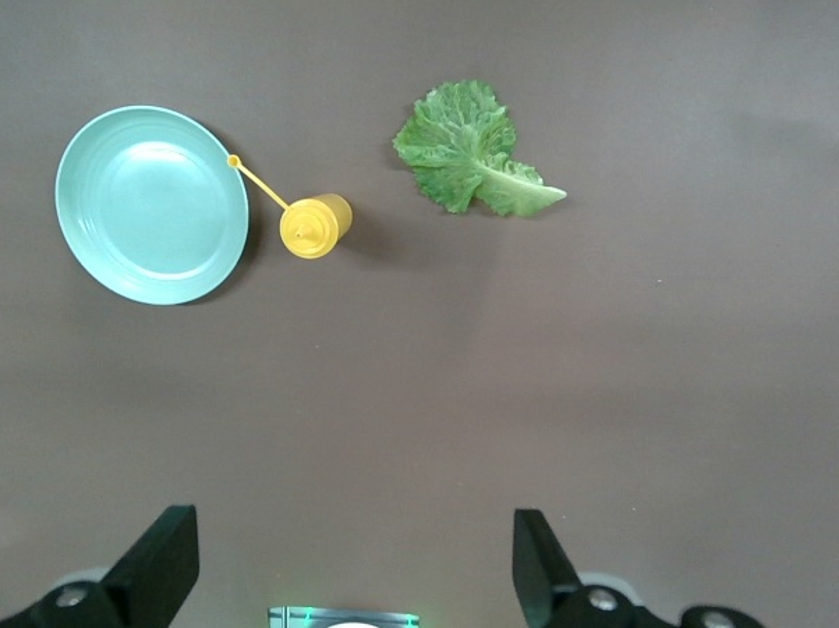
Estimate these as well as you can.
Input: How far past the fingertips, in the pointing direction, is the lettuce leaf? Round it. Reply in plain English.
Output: Moving straight along its axis, the tool tip reaches the level of the lettuce leaf after 39cm.
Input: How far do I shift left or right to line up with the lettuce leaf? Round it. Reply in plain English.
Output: The side-to-side move that centers the gripper on the lettuce leaf is 7cm to the right.
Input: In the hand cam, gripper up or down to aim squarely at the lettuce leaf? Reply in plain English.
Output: In the wrist camera image, pointing straight at the lettuce leaf requires the gripper to move up.
